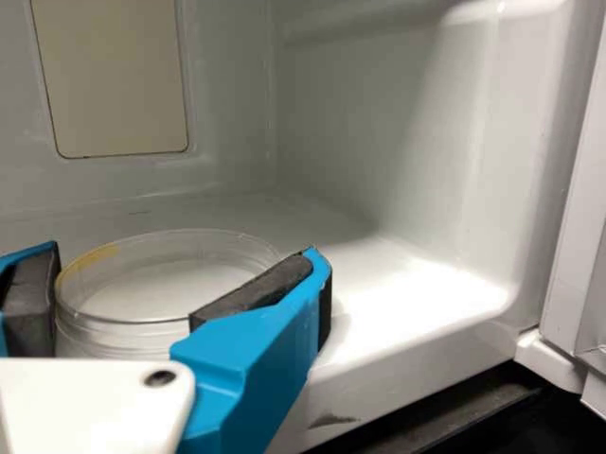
(1) What's the depth of the open incubator @ x=425, y=190 in this frame?
Solution: approximately 0.229 metres
(2) What's the depth of the surface at x=382, y=358 in this frame?
Solution: approximately 0.169 metres
(3) What's the depth of the surface at x=177, y=59 in this frame?
Solution: approximately 0.343 metres
(4) What's the depth of the surface at x=557, y=66 in this frame?
Solution: approximately 0.157 metres
(5) What's the depth of the surface at x=287, y=173 in this frame?
Solution: approximately 0.383 metres
(6) What's the depth of the surface at x=219, y=27 in this frame?
Solution: approximately 0.352 metres
